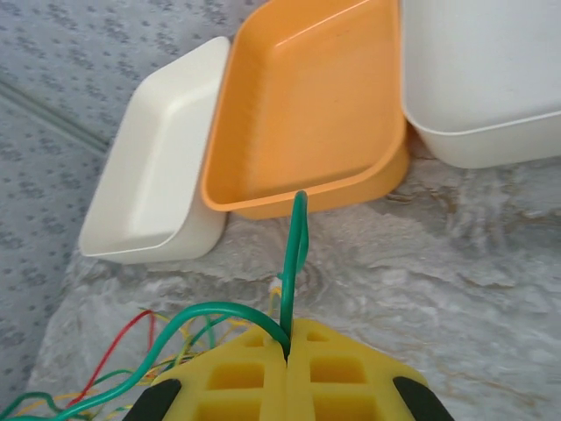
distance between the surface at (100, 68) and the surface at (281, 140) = 451 mm
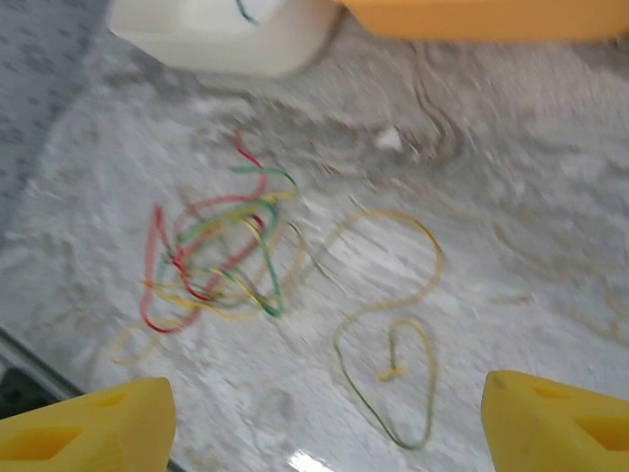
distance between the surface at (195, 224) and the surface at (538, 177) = 295 mm
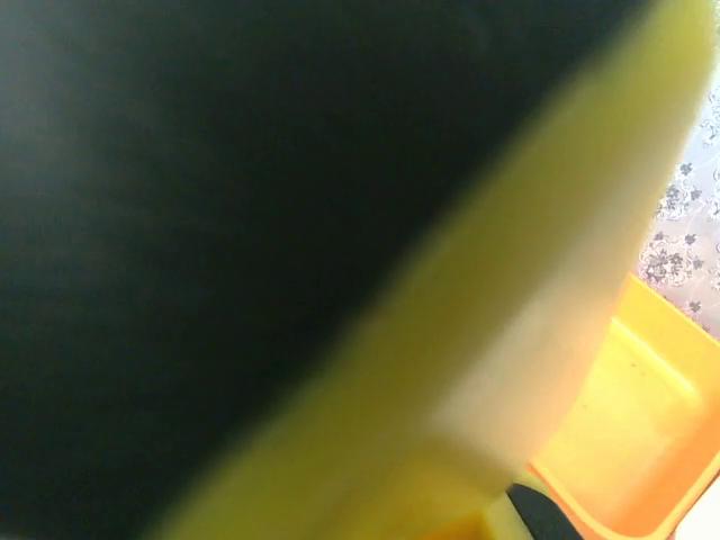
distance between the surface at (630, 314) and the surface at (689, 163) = 199 mm
